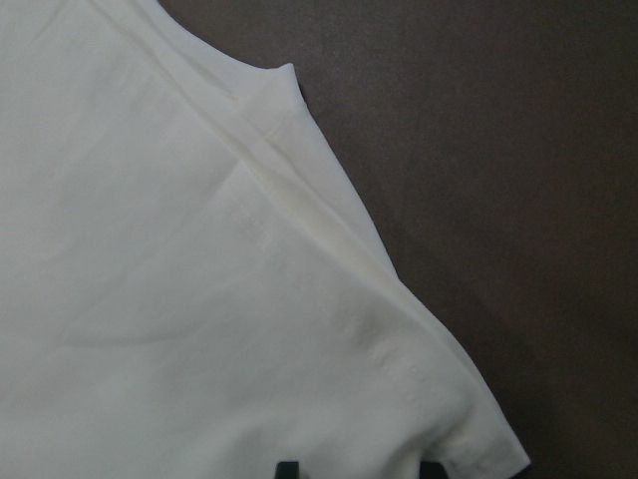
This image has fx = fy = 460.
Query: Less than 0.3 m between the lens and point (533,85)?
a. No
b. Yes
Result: b.
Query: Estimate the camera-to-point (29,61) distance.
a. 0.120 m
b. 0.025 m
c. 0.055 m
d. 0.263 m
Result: d.
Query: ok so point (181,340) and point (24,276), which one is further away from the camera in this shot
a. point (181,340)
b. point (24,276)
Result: b.
